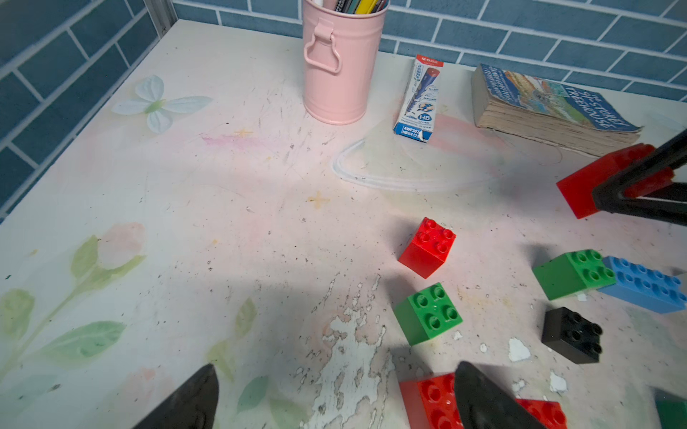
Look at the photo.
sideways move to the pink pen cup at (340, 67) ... right 0.2 in
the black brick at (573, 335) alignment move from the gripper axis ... right 8.0 in, then down 3.2 in
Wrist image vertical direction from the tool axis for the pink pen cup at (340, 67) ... up
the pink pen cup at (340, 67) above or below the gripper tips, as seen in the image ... above
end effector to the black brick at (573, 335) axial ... 3.3 in
